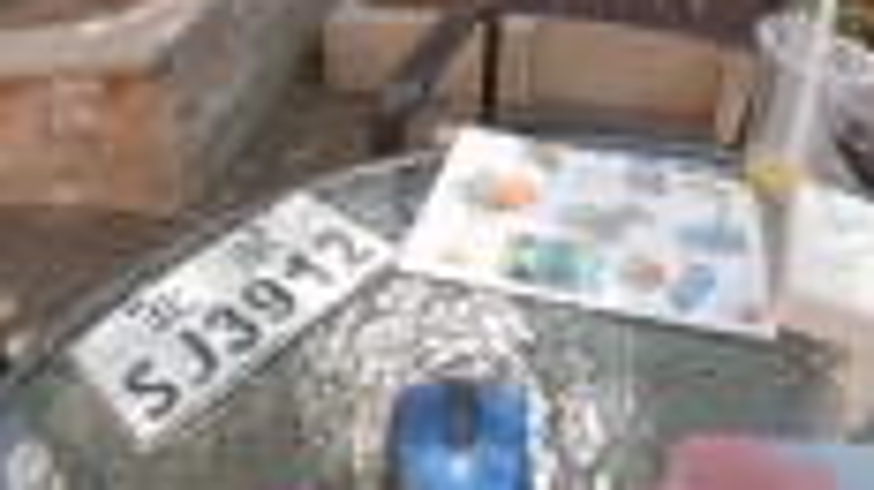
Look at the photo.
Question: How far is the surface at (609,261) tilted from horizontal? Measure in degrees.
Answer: 2 deg

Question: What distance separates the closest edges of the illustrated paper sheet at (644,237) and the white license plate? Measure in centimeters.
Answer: 1 cm

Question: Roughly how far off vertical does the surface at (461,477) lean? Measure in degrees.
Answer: 89 deg

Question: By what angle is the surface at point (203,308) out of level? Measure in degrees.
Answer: 1 deg

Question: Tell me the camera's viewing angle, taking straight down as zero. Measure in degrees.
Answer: 50 deg

